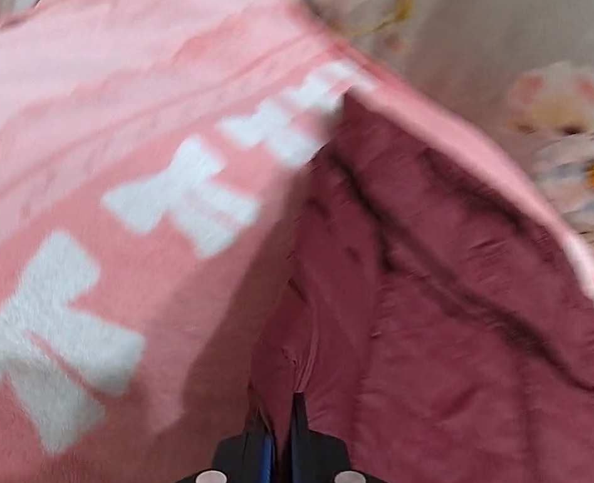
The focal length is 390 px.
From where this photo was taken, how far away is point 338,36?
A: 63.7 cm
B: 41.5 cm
A
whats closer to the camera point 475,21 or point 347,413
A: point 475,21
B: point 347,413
B
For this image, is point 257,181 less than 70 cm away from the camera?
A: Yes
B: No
A
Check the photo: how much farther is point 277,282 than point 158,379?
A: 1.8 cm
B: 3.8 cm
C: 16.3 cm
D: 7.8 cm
D
